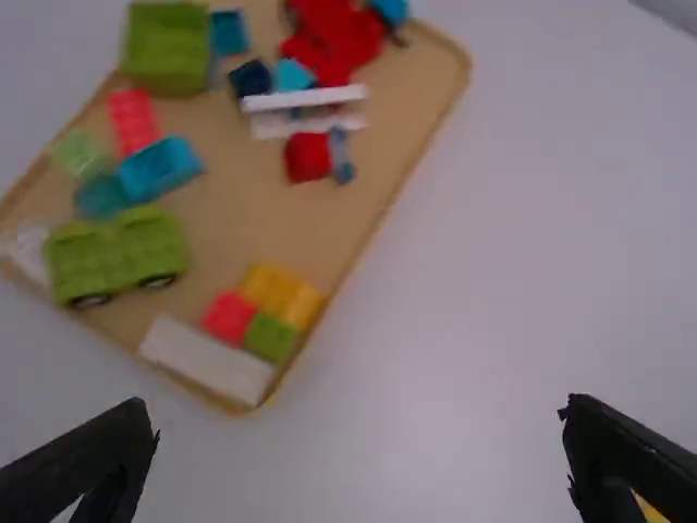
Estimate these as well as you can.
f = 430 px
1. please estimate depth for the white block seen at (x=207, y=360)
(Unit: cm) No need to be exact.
32cm
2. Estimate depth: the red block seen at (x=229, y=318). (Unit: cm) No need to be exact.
31cm
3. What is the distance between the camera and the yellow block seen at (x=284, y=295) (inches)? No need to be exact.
13in
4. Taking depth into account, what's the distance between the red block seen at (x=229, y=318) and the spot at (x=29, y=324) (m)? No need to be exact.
0.16m
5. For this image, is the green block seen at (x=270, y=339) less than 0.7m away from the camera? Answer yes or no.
yes
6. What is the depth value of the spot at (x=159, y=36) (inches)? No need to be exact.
13in
